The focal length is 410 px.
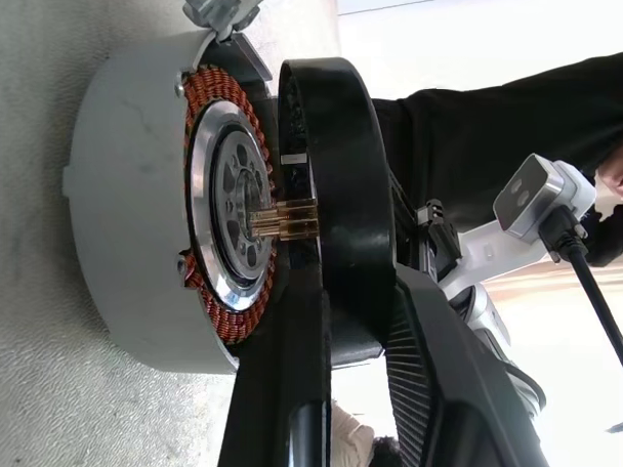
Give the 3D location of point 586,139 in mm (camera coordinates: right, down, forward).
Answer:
(562, -192, 824)

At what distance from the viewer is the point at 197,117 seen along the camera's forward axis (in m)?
0.090

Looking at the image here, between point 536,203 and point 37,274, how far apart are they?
0.715 ft

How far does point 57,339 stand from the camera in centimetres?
8.1

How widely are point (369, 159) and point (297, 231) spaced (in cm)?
3.0

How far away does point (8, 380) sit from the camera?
0.071 m

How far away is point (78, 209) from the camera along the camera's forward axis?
8.2 cm

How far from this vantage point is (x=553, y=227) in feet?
0.676

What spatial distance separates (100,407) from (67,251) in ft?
0.124

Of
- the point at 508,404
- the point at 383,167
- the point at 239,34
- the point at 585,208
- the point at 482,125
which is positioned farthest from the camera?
the point at 482,125

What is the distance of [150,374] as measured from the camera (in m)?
0.114

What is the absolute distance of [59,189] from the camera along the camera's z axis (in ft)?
0.274

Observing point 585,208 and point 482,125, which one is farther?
point 482,125

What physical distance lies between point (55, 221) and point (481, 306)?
0.746 ft

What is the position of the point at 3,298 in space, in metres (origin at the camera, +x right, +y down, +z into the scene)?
(-0.055, 0.012, 0.070)

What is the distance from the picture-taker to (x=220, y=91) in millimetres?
105

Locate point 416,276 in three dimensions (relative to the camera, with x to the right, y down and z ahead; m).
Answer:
(0.021, 0.009, 0.082)

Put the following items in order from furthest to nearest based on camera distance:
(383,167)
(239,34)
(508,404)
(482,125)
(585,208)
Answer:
(482,125) > (585,208) > (239,34) > (383,167) > (508,404)

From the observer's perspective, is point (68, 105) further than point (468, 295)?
No

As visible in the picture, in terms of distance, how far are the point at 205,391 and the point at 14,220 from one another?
0.099 meters

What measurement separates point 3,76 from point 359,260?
0.074m

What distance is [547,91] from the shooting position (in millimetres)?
854

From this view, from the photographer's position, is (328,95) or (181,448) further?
(181,448)
